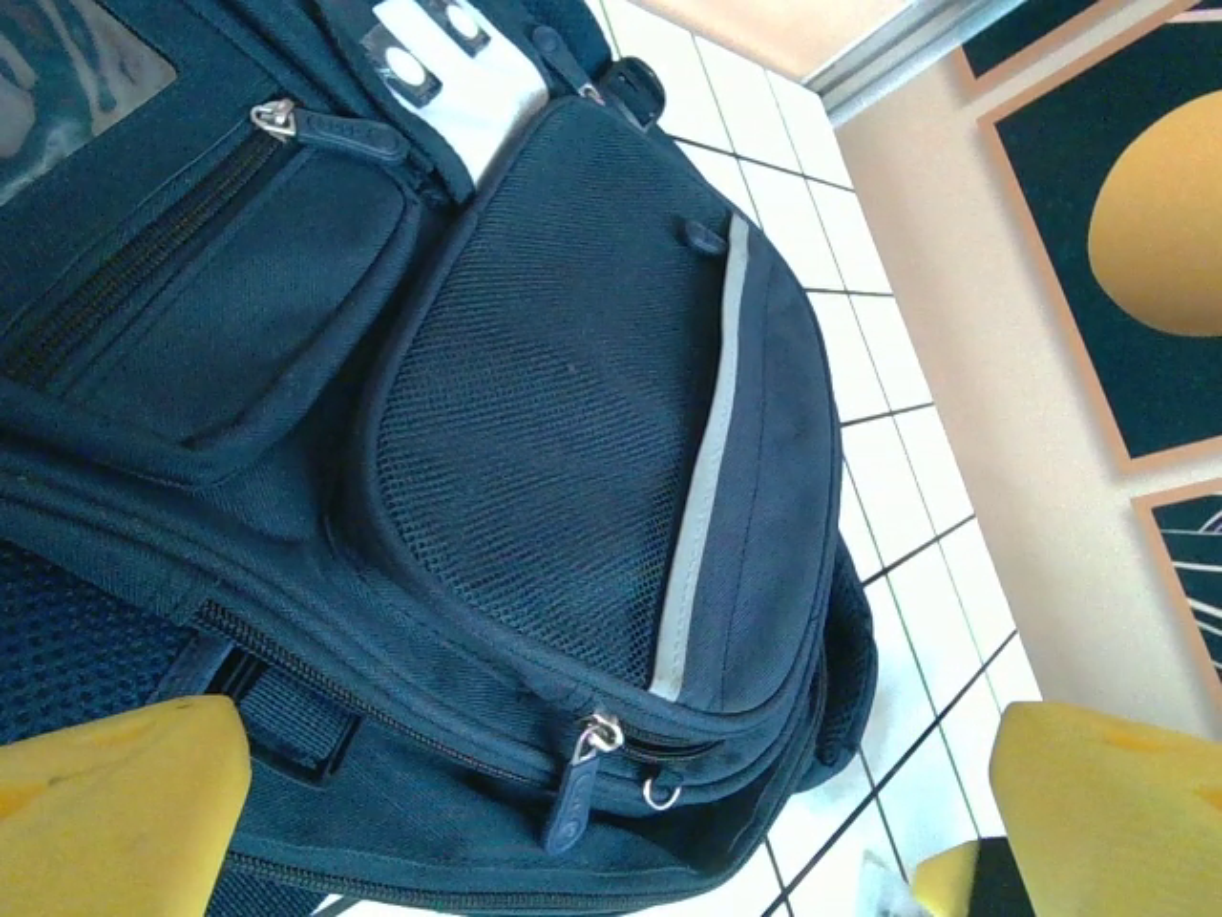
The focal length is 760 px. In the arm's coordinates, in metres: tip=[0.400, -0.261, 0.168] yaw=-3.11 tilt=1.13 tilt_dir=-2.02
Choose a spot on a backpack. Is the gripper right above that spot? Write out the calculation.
Backpack: pixel (422, 428)
Spot straight below the gripper: (272, 780)
Offset right in the picture ≈ 0.010 m
Offset up in the picture ≈ 0.080 m
Picture right, in the arm's axes = (cos(yaw), sin(yaw)) = (cos(-3.11), sin(-3.11)) = (-1.000, -0.032)
Picture up, in the arm's axes = (-sin(yaw), cos(yaw)) = (0.032, -1.000)
Move = offset right × picture right + offset up × picture up = 0.010 × (-1.000, -0.032) + 0.080 × (0.032, -1.000) = (-0.007, -0.080) m
Target = tip + move = (0.400, -0.261) + (-0.007, -0.080) = (0.393, -0.341) m
Distance to move = √((-0.007)² + (-0.080)²) = 0.080 m
Lined up (within 0.02 m)? 0.080 ≥ 0.02, so no
